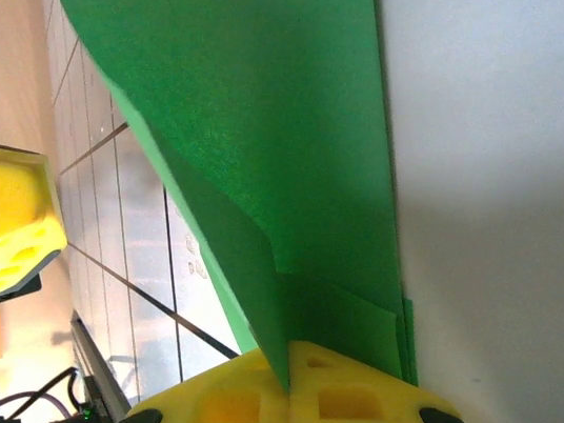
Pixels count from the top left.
pixel (445,153) z distance from camera (millimeters) = 67
distance camera to pixel (422,273) (millimeters) = 73
pixel (422,273) → pixel (247,402) length (millimeters) = 38
measured depth of pixel (219,146) (millimeters) = 84
line length pixel (254,267) to pixel (445,153) (millimeters) = 39
camera range to pixel (155,405) (millimeters) = 66
